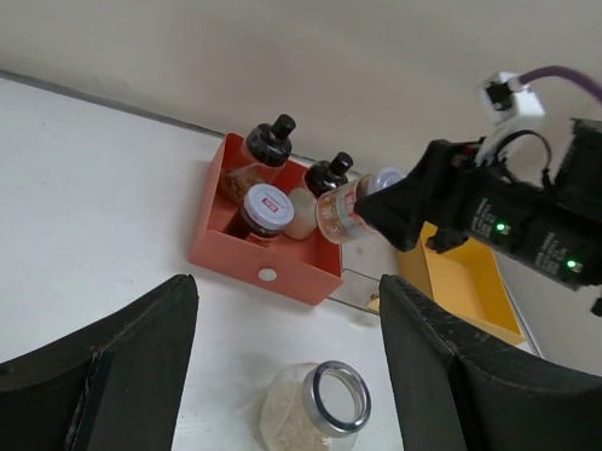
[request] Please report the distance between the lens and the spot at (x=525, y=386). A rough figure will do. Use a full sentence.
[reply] The z-distance from the camera to the spot at (x=525, y=386) is 6 centimeters.
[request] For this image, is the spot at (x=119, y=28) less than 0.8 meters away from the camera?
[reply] Yes
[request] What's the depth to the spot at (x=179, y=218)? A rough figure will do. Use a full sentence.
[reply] In camera coordinates, the spot at (x=179, y=218) has a depth of 60 centimeters.
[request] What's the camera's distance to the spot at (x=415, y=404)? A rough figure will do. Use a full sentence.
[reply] The camera sees the spot at (x=415, y=404) at a depth of 10 centimeters.
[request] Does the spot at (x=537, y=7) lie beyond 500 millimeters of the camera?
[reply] Yes
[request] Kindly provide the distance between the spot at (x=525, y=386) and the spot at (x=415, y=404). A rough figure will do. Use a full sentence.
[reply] The segment joining the spot at (x=525, y=386) and the spot at (x=415, y=404) has a length of 5 centimeters.
